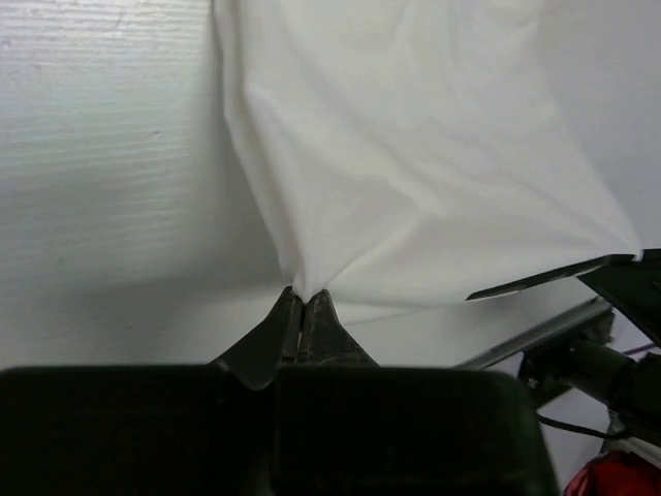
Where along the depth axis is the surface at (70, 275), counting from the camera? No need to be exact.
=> 7 inches
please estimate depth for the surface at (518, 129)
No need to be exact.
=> 12 inches
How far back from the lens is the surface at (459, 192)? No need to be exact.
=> 10 inches
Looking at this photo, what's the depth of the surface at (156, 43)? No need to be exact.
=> 7 inches
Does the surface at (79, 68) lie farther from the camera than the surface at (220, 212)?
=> No
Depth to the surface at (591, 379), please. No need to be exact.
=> 18 inches
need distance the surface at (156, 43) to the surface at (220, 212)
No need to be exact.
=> 3 inches
